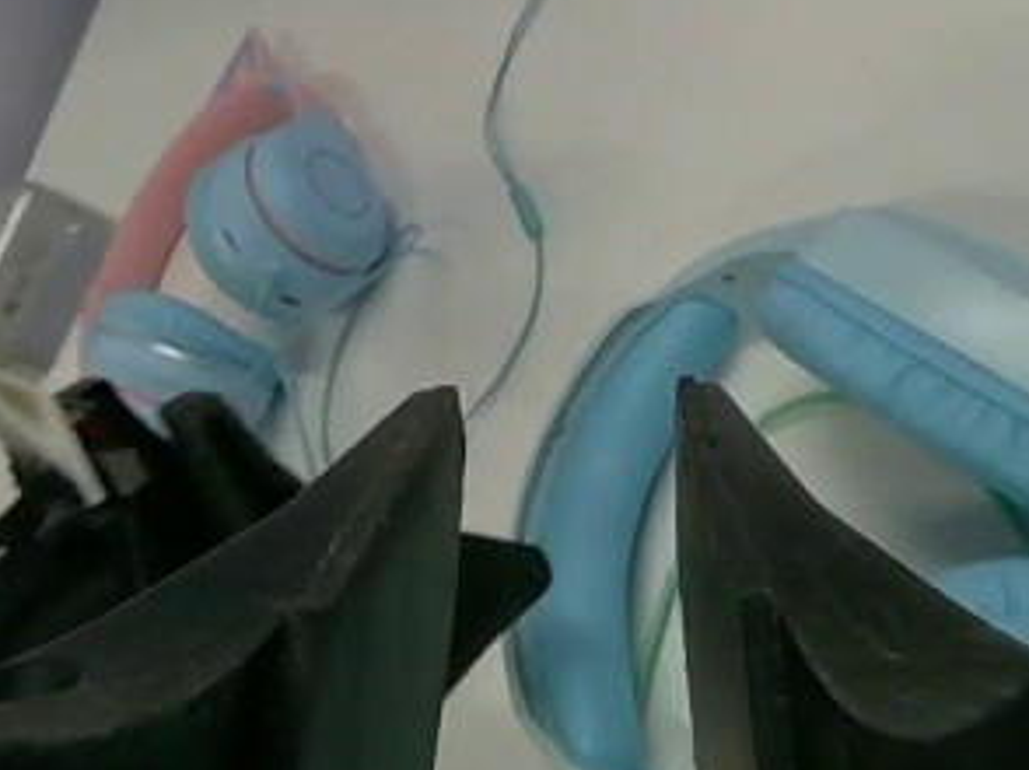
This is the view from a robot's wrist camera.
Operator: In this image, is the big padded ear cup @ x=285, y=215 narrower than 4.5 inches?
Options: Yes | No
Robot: Yes
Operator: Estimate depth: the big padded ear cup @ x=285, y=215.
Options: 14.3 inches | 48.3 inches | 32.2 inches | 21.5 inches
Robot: 21.5 inches
